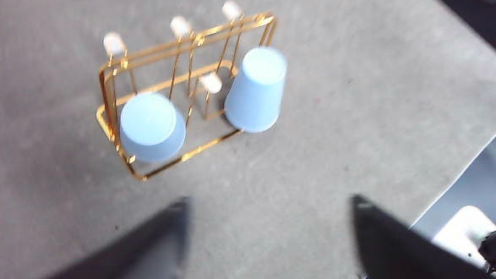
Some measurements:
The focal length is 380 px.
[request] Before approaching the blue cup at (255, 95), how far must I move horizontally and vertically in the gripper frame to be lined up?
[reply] 1.9 centimeters to the left, 5.9 centimeters down
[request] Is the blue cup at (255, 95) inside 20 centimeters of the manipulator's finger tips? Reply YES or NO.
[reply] NO
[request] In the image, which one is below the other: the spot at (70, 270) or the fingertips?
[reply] the spot at (70, 270)
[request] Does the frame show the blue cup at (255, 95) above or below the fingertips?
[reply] above
